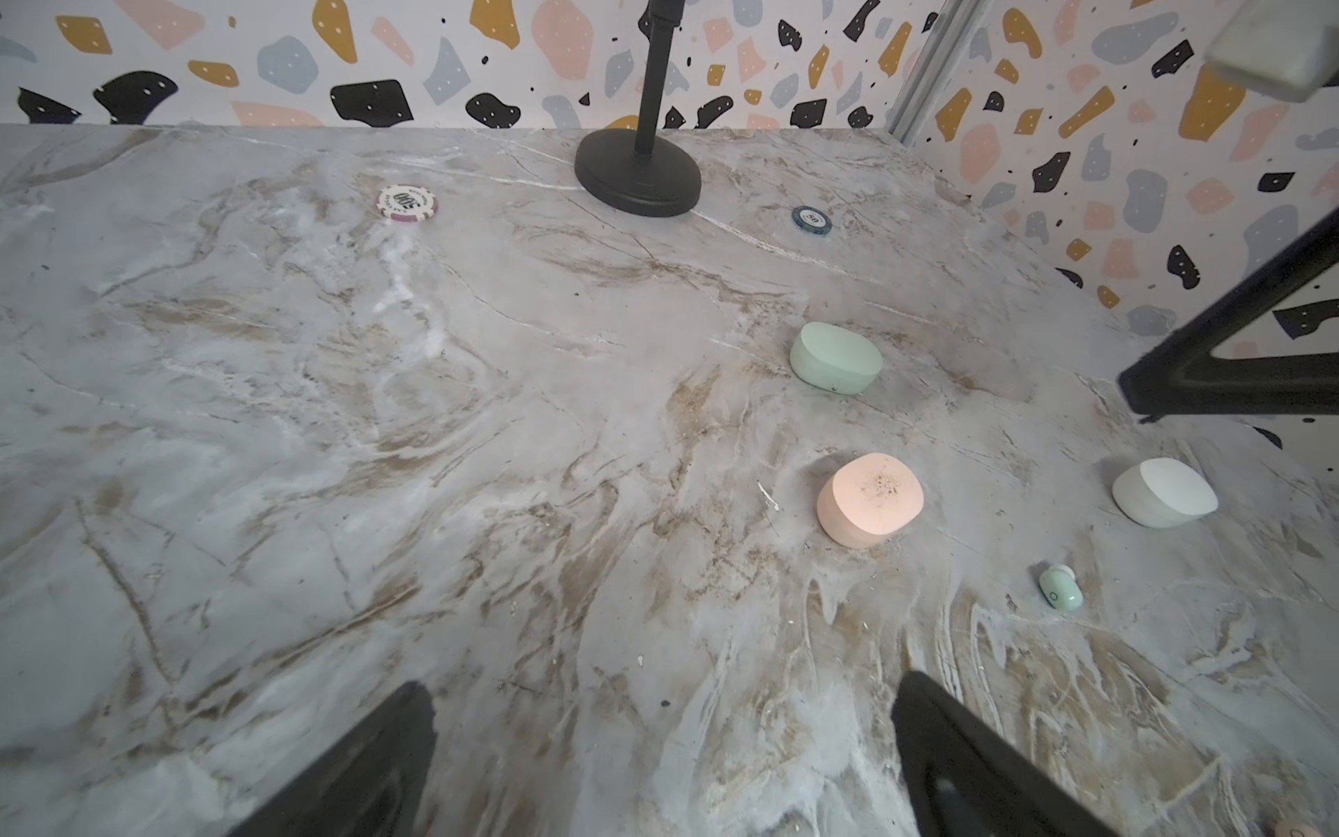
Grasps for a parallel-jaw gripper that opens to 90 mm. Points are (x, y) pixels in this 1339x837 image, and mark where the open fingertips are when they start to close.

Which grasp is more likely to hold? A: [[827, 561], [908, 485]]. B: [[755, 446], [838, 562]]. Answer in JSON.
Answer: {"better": "A", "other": "slips"}

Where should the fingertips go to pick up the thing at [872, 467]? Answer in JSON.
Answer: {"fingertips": [[824, 463], [900, 558]]}

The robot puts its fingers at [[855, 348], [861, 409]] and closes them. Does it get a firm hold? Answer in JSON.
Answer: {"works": true}

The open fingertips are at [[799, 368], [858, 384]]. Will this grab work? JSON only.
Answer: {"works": false, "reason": "too_narrow"}

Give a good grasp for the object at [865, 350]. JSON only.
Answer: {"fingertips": [[768, 361], [888, 391]]}

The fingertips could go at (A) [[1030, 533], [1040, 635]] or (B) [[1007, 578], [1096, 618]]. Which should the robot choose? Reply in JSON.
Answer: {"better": "B", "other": "slips"}

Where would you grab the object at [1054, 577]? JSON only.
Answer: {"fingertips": [[1046, 541], [1059, 644]]}

